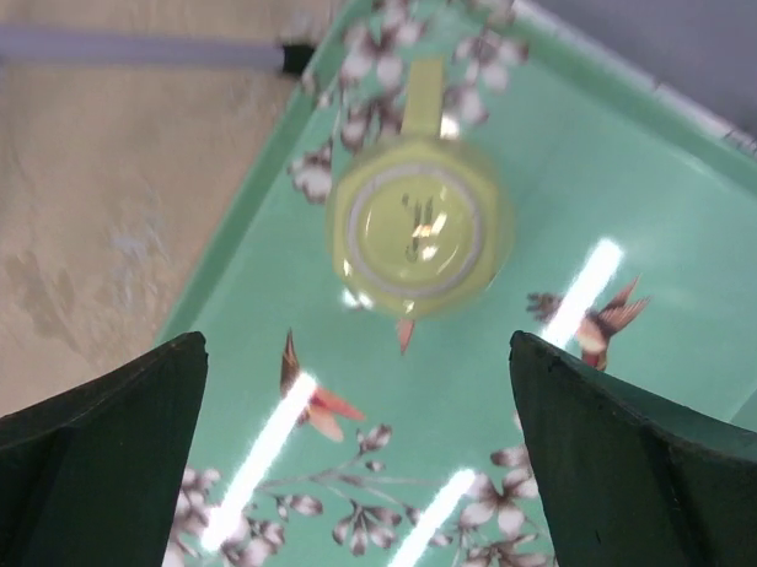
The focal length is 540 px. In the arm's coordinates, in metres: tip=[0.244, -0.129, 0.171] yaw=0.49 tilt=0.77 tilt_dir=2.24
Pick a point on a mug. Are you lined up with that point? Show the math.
Mug: at (415, 230)
Going straight down, the gripper lands at: (405, 310)
Offset right in the image ≈ 0.014 m
Offset up in the image ≈ 0.041 m
Image right, in the arm's axes = (cos(yaw), sin(yaw)) = (cos(0.49), sin(0.49)) = (0.882, 0.471)
Image up, in the arm's axes = (-sin(yaw), cos(yaw)) = (-0.471, 0.882)
Move = offset right × image right + offset up × image up = 0.014 × (0.882, 0.471) + 0.041 × (-0.471, 0.882) = (-0.007, 0.043) m
New position = tip + move = (0.244, -0.129) + (-0.007, 0.043) = (0.237, -0.086) m
Length of the move = √((-0.007)² + 0.043²) = 0.044 m
Lined up (within 0.02 m)? 0.044 ≥ 0.02, so no
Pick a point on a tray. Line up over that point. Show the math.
Tray: at (691, 223)
Going straight down, the gripper lands at: (405, 310)
Offset right in the image ≈ 0.150 m
Offset up in the image ≈ 0.048 m
Image right, in the arm's axes = (cos(yaw), sin(yaw)) = (cos(0.49), sin(0.49)) = (0.882, 0.471)
Image up, in the arm's axes = (-sin(yaw), cos(yaw)) = (-0.471, 0.882)
Move = offset right × image right + offset up × image up = 0.150 × (0.882, 0.471) + 0.048 × (-0.471, 0.882) = (0.110, 0.113) m
New position = tip + move = (0.244, -0.129) + (0.110, 0.113) = (0.354, -0.016) m
Length of the move = √(0.110² + 0.113²) = 0.158 m
Lined up to begin with (within 0.02 m)? 0.158 ≥ 0.02, so no
